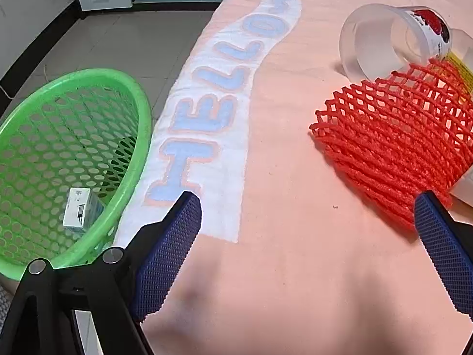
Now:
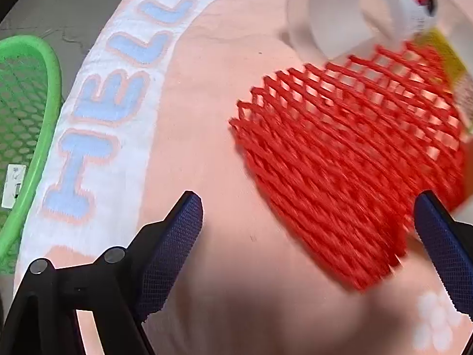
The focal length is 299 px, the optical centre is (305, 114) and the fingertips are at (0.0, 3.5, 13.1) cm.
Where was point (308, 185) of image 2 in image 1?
[377, 158]
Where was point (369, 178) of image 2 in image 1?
[419, 151]
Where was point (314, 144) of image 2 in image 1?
[376, 131]
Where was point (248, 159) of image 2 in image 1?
[328, 150]
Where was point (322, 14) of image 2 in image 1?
[364, 50]
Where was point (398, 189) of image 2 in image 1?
[438, 159]
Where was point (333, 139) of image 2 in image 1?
[389, 127]
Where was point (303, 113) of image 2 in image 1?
[366, 112]
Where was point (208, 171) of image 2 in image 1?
[297, 164]
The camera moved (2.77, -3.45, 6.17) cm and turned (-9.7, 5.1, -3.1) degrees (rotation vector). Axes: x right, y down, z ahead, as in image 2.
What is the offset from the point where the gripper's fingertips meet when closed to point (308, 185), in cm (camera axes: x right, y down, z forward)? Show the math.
In image 1: (377, 158)
Lens distortion: small
With the camera's turn undone = (377, 158) rotated by (9.7, -5.1, 3.1) degrees = (348, 110)
Parallax in y = 110 - 185 = -75 px
Pixels from centre = 110 - 114 = -4 px
Depth = (focal length * move down - pixels from centre * move ahead) / parallax = (299 * (-3.45) - (-4) * 6.17) / (-75) = (-1031.55 - (-24.68)) / (-75) = -1006.87 / (-75) = 13.4 cm
Right of the camera = (x - centre x) * depth / focal length = (308 - 305) * 13.4 / 299 = 0.1 cm
Down from the camera = (y - centre y) * depth / focal length = (185 - 114) * 13.4 / 299 = 3.2 cm
From the fingertips = (right, down, depth) - fingertips = (0.1, 3.2, 13.4) - (0.0, 3.5, 13.1) = (0.1, -0.3, 0.3) cm
Is that point where the fingertips would close? yes
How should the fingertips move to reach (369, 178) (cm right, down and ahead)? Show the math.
In image 1: (419, 151)
Lens distortion: small
With the camera's turn undone = (419, 151) rotated by (9.7, -5.1, 3.1) degrees = (388, 105)
Parallax in y = 105 - 178 = -73 px
Pixels from centre = 105 - 114 = -9 px
Depth = (focal length * move down - pixels from centre * move ahead) / parallax = (299 * (-3.45) - (-9) * 6.17) / (-73) = (-1031.55 - (-55.53)) / (-73) = -976.02 / (-73) = 13.4 cm
Right of the camera: about 3.0 cm
Down from the camera: about 2.9 cm
From the fingertips = (right, down, depth) - fingertips = (3.0, 2.9, 13.4) - (0.0, 3.5, 13.1) = (3.0, -0.6, 0.3) cm
Is that point where the fingertips would close? maybe
